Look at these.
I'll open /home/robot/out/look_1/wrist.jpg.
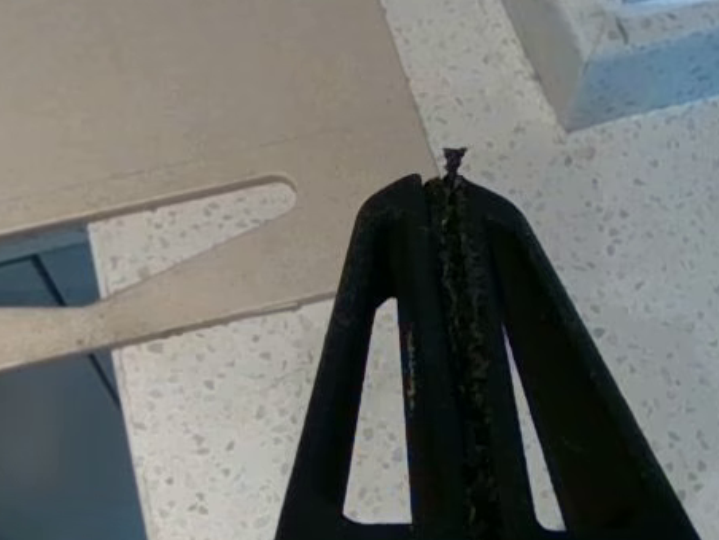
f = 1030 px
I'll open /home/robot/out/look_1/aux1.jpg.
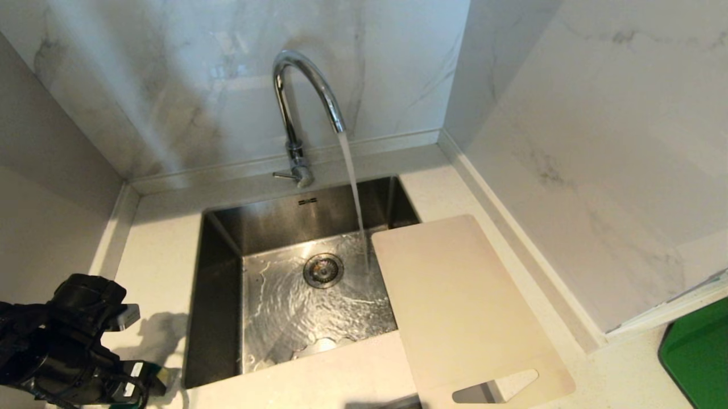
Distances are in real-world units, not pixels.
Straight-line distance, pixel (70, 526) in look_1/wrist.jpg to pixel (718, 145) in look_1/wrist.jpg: 54.8 centimetres.
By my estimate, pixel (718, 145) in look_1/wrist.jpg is 36.1 centimetres from the camera.
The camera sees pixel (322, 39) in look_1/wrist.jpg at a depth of 37.4 centimetres.
